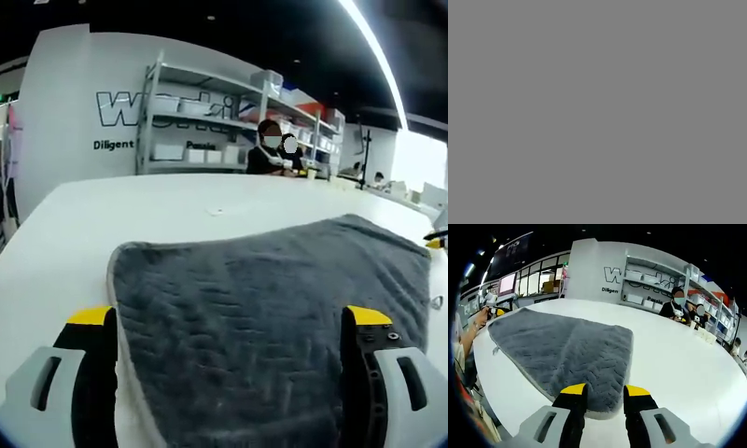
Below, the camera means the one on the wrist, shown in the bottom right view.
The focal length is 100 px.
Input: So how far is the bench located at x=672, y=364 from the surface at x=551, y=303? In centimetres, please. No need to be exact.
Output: About 98 cm, straight-line.
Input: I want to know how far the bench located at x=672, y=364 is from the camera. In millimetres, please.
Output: It's roughly 224 mm from the lens.
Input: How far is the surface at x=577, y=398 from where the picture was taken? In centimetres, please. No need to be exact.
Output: About 8 cm from the camera.
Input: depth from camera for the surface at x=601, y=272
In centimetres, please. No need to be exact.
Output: Close to 229 cm.
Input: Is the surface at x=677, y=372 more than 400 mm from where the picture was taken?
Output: No.
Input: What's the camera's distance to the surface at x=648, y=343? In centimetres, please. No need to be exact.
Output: I'd say 31 cm.
